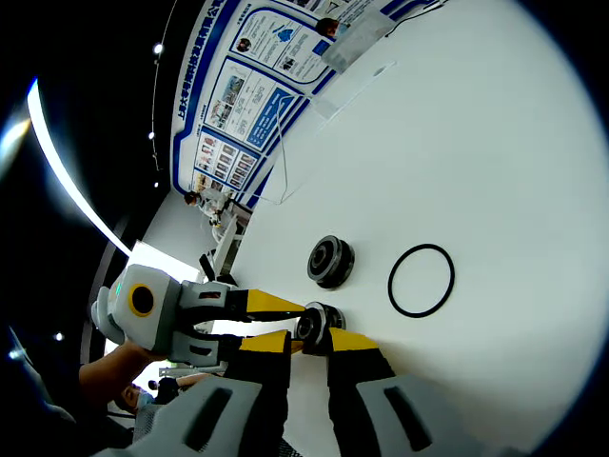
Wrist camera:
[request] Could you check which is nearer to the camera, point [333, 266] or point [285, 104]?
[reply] point [333, 266]
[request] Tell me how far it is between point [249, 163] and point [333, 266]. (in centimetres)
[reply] 316.8 cm
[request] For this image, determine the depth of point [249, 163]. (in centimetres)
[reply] 294.2 cm
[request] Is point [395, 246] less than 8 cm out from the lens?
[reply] no
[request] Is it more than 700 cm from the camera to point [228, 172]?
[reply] no
